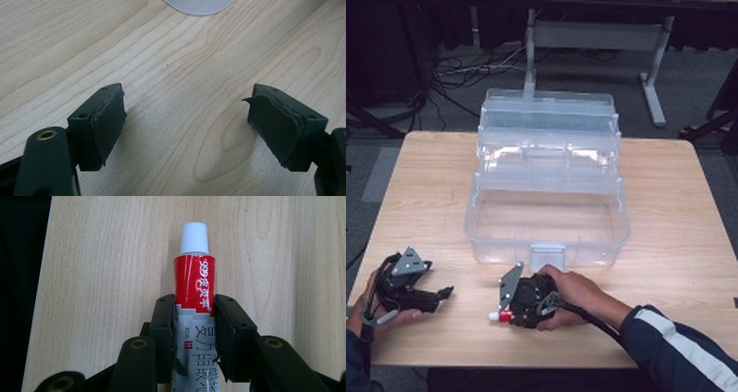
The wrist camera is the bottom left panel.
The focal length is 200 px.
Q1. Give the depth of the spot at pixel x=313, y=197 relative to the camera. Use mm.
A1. 124 millimeters

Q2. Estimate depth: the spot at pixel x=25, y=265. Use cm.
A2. 14.3 centimeters

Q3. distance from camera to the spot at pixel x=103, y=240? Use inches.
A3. 4.6 inches

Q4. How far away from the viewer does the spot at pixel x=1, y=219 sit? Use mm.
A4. 148 millimeters

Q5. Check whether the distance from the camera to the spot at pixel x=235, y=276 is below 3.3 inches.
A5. No

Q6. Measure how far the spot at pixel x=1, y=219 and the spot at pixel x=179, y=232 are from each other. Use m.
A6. 0.132 meters

